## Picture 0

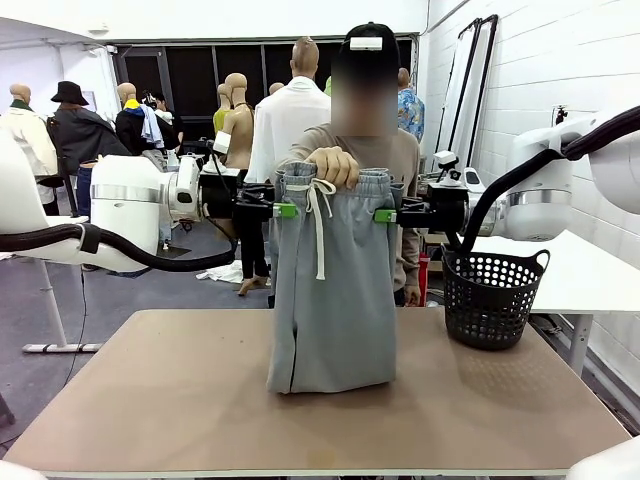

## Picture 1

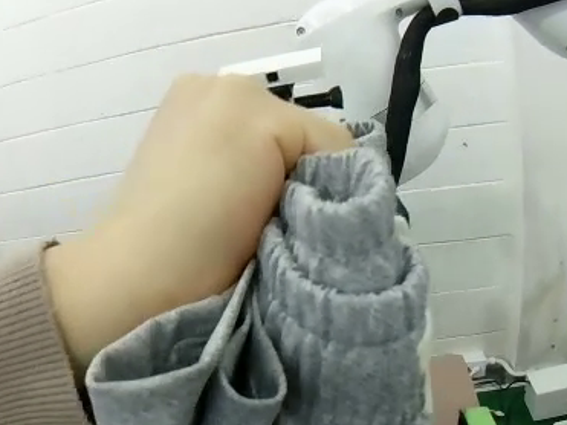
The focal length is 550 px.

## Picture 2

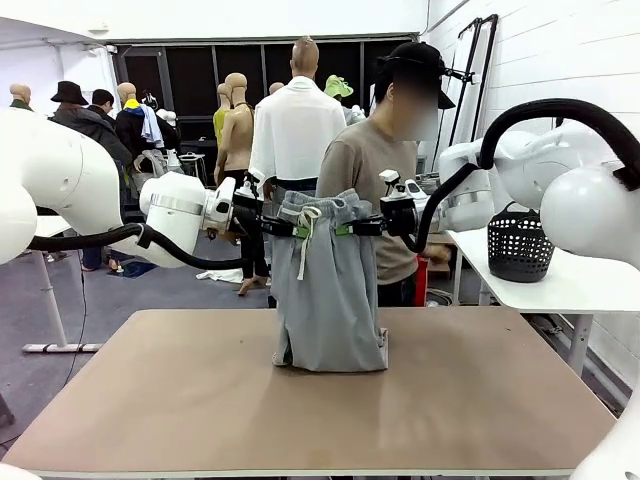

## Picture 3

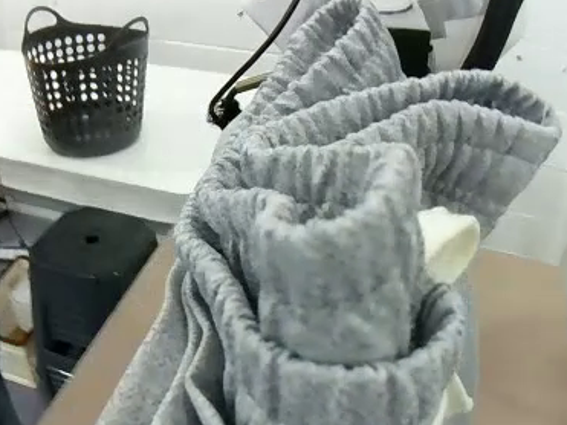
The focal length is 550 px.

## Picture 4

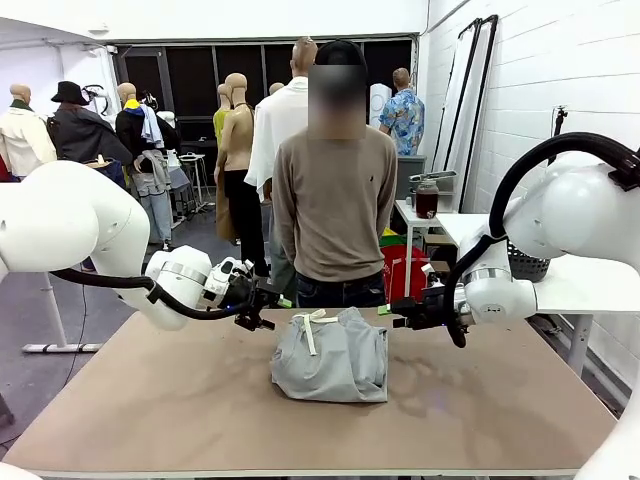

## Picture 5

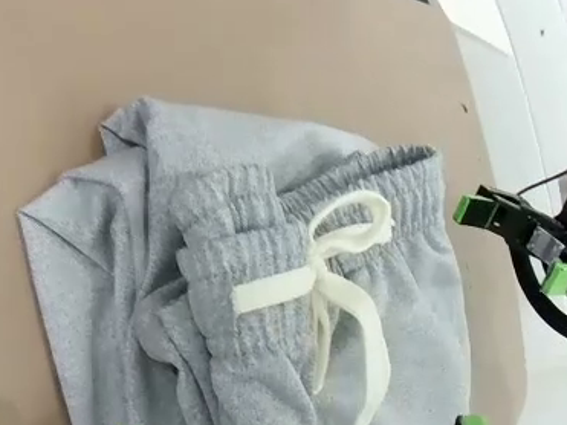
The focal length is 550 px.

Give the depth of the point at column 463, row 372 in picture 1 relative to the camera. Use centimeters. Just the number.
81
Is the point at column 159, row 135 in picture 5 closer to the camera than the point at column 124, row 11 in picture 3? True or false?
true
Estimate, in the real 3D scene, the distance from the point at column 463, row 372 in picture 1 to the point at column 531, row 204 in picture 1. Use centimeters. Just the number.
100
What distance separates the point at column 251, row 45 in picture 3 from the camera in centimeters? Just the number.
167
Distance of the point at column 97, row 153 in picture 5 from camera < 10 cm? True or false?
false
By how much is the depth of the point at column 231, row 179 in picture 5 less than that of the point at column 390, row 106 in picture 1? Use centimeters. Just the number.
24
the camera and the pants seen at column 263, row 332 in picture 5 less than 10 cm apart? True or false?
false
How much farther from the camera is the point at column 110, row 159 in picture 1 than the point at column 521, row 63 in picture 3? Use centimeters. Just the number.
27
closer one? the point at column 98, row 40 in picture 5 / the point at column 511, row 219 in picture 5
point at column 98, row 40 in picture 5
